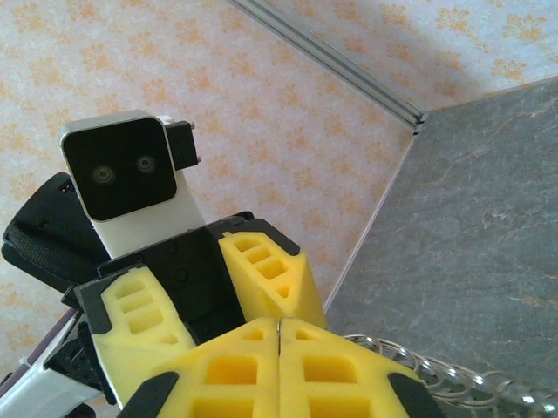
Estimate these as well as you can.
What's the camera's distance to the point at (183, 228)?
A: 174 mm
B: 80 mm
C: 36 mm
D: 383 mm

A

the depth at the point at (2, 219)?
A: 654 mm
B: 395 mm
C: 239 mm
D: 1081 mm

A

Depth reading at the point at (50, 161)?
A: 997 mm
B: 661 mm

B

